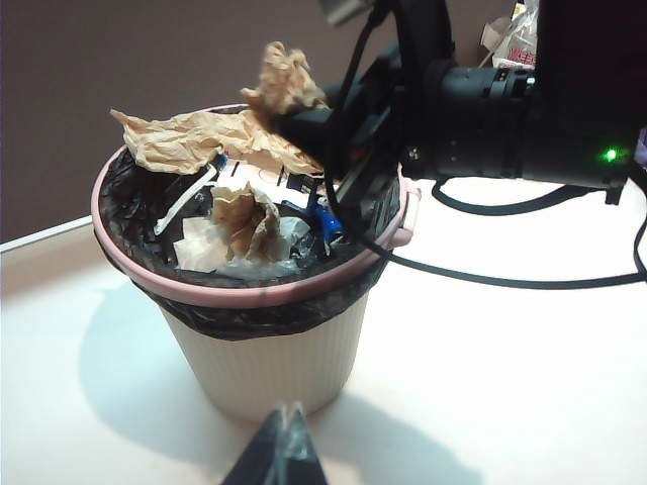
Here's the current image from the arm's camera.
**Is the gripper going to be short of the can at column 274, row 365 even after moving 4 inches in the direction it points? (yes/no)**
Yes

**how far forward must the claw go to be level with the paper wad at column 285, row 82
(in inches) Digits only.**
9.1

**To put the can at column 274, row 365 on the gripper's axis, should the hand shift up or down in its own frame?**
down

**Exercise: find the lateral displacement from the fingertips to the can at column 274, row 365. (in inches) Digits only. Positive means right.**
-1.7

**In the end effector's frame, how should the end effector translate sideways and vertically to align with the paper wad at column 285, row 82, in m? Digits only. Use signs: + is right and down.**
(-0.022, -0.029)

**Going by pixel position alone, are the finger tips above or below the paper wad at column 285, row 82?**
Below

